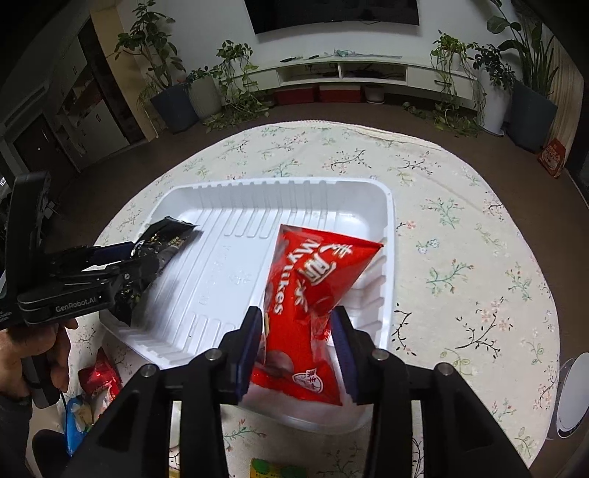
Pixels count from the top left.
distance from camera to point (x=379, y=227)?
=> About 18.0 cm
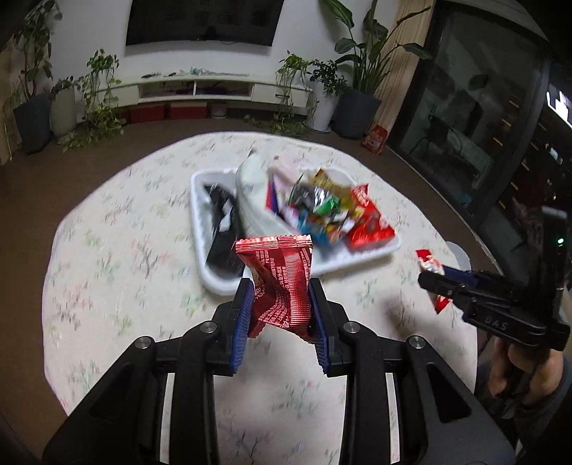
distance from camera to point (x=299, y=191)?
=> About 29.7 cm
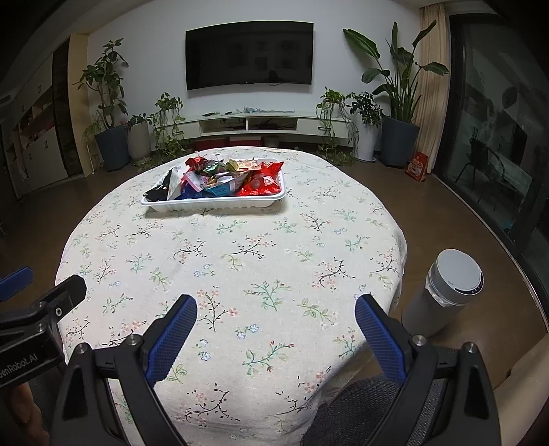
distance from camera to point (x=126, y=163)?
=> About 202.4 cm
